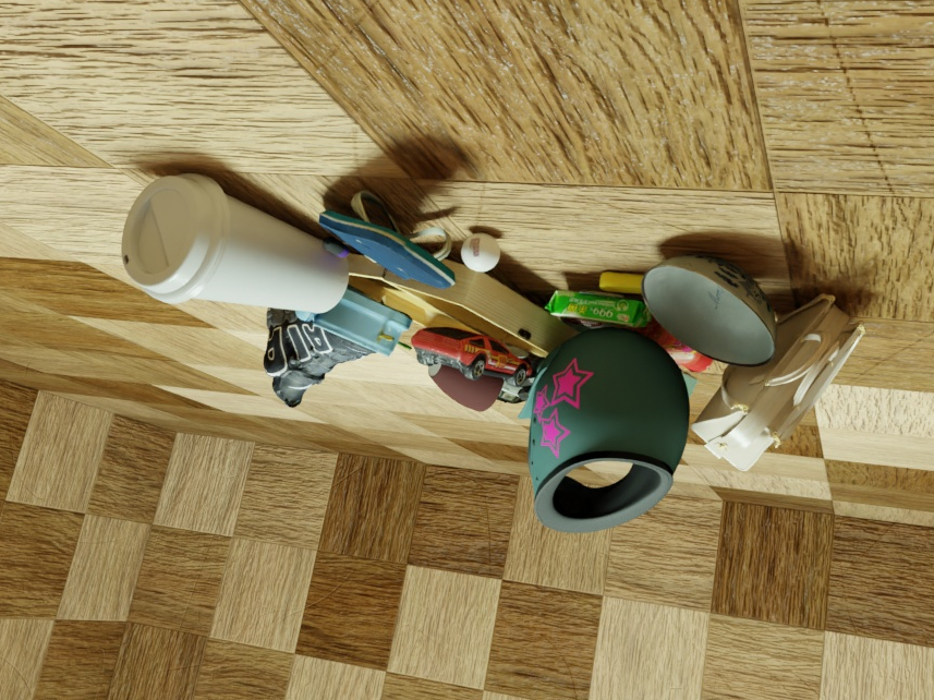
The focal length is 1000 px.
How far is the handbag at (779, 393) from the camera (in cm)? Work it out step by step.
Endpoints: (832, 295), (707, 450)
True span ≈ 20.9 cm
Span in the image = √((832 − 707)² + (450 − 295)²) = 199 px
Depth = focal length × true span / span in the image = 1000 × 20.9 / 199 = 105.0 cm
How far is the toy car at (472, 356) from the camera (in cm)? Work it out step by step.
Endpoints: (411, 336), (532, 374)
True span ≈ 15.6 cm
Span in the image = √((532 − 411)² + (374 − 336)²) = 127 px
Depth = focal length × true span / span in the image = 1000 × 15.6 / 127 = 122.8 cm
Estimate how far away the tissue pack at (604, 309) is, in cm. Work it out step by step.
Endpoints: (545, 305), (651, 317)
True span ≈ 12.3 cm
Span in the image = √((651 − 545)² + (317 − 305)²) = 107 px
Depth = focal length × true span / span in the image = 1000 × 12.3 / 107 = 115.0 cm
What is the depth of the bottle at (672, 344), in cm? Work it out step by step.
Endpoints: (640, 327), (705, 371)
True span ≈ 9.7 cm
Span in the image = √((705 − 640)² + (371 − 327)²) = 78 px
Depth = focal length × true span / span in the image = 1000 × 9.7 / 78 = 124.4 cm
